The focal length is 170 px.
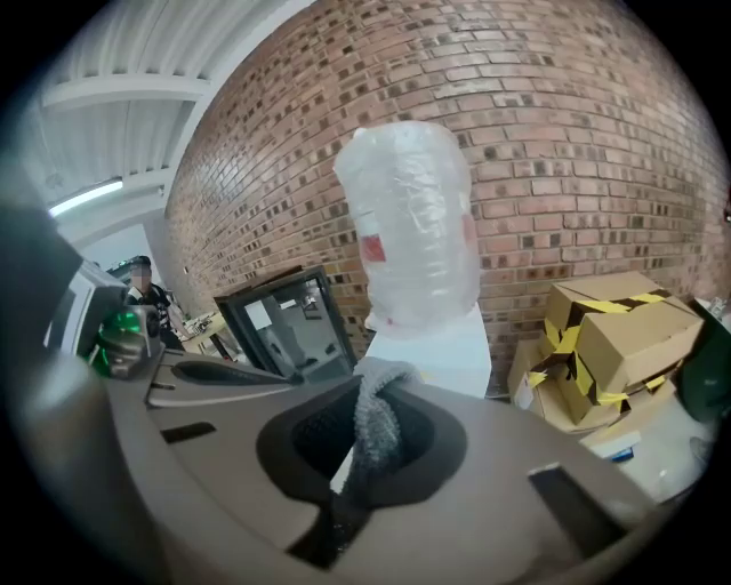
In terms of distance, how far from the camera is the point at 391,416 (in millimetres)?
81

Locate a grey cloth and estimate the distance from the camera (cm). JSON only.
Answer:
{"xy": [379, 398], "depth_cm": 8.7}

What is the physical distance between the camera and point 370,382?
90 millimetres

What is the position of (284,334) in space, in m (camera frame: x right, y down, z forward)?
(-0.328, 0.169, 0.641)

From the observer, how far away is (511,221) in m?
0.41

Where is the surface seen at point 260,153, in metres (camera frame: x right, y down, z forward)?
(-0.503, -0.657, 0.610)

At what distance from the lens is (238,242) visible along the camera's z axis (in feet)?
3.22

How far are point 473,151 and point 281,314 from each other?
2.717 ft

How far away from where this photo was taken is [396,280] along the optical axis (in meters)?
0.33

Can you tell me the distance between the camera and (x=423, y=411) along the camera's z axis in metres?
0.06

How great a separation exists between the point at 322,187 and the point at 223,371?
67.3 centimetres

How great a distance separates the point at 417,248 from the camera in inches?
11.04

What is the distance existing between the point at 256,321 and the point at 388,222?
0.57 meters

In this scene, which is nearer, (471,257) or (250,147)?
(471,257)

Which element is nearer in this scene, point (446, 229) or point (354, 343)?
point (446, 229)

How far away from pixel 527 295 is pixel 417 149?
59.9cm

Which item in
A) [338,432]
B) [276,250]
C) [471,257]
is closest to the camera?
[338,432]

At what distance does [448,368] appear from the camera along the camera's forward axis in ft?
1.00
